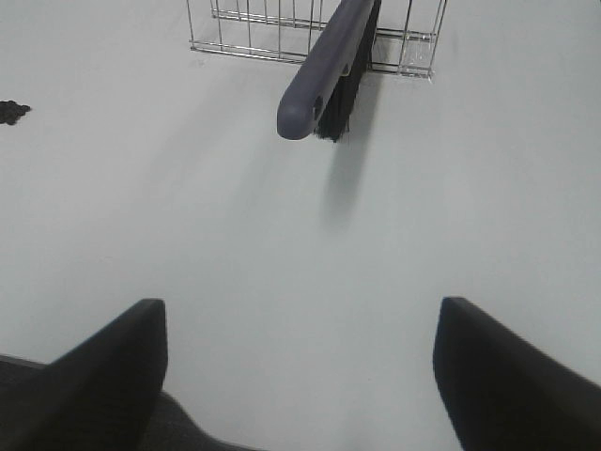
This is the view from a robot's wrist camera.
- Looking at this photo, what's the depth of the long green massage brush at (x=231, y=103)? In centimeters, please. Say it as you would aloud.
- no long green massage brush in this image
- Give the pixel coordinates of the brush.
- (x=329, y=61)
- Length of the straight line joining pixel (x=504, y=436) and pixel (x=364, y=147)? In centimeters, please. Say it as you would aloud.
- forty-one centimetres
